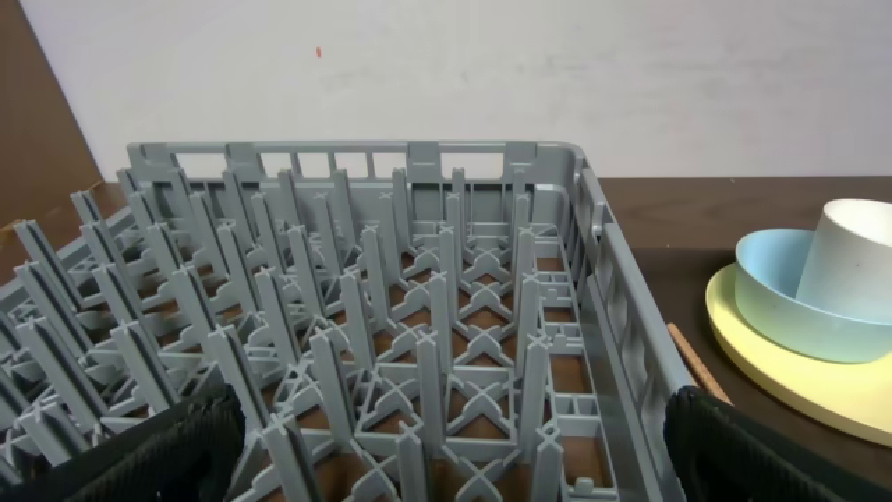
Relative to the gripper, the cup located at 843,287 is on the right.
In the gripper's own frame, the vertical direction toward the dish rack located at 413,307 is down.
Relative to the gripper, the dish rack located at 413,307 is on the left.
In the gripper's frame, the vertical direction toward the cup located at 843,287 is down.
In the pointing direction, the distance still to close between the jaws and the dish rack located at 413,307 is 0.244 m.
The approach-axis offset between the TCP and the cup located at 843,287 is 0.189 m.
